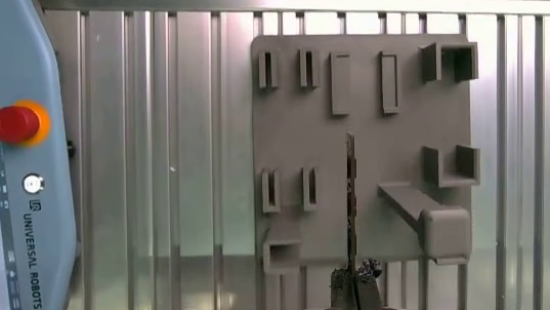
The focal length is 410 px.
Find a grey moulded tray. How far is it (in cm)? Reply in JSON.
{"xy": [392, 90], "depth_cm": 37.6}
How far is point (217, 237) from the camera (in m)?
0.38
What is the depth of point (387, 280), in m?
0.40
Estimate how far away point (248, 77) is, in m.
0.38
